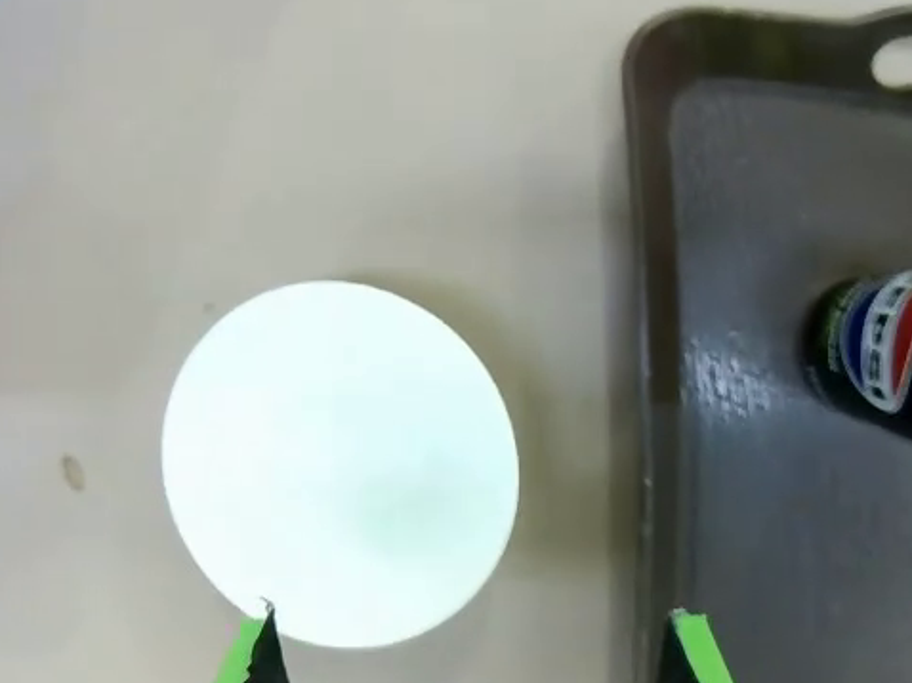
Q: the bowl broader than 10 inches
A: no
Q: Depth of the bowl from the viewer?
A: Approximately 8.2 inches.
